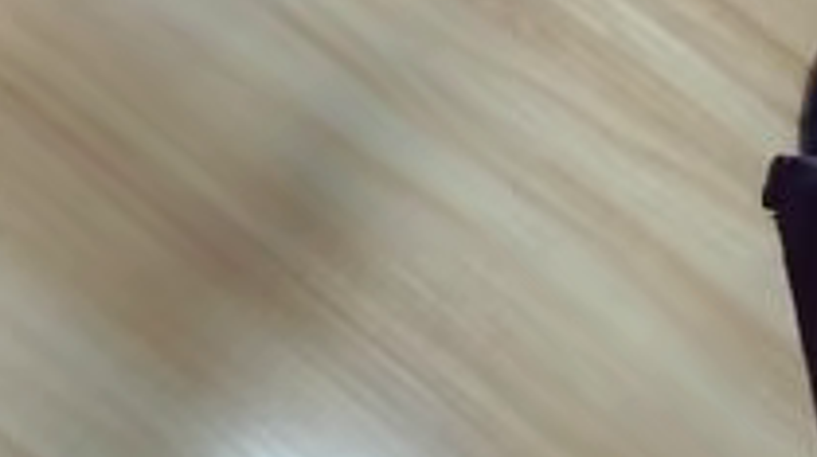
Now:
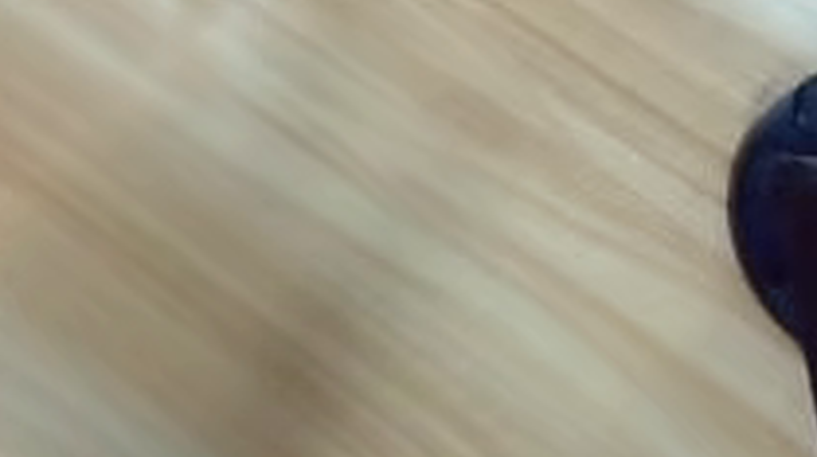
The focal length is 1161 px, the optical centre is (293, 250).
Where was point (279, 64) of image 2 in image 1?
out of view
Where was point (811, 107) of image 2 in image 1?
out of view
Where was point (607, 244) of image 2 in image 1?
[658, 163]
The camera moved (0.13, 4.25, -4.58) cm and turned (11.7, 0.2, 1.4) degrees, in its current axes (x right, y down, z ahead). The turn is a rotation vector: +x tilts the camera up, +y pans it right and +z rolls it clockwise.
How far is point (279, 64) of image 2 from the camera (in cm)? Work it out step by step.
Match in image 1: out of view, so can't triangulate
Depth ≈ 38.4 cm
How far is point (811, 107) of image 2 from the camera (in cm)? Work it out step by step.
Match in image 1: out of view, so can't triangulate
Depth ≈ 38.4 cm
